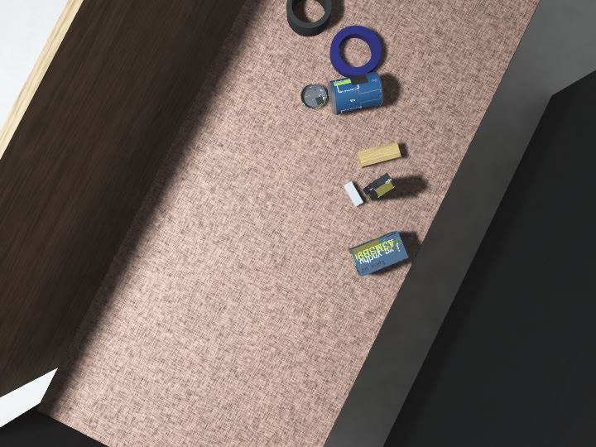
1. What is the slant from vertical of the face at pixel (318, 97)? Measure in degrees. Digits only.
87
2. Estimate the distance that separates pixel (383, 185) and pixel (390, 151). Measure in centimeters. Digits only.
12.9
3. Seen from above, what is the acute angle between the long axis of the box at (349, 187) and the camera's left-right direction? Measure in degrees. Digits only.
61
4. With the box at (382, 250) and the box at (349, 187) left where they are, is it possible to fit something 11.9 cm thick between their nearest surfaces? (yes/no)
No.
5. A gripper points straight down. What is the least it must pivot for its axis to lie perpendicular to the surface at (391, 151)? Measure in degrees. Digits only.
0
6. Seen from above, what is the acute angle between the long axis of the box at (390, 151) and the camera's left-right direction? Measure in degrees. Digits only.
15
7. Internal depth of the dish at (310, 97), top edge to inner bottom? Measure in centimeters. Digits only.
1.1
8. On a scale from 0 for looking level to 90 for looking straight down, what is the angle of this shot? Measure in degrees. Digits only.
88
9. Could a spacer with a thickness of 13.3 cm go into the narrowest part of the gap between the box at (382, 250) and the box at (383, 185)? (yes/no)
No.
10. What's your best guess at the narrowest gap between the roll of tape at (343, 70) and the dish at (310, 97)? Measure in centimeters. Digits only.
5.2
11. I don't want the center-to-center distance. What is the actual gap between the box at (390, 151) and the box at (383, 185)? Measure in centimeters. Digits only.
3.5
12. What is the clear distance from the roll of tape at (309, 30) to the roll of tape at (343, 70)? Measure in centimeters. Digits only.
3.2
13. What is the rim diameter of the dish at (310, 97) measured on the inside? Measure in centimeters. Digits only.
5.6
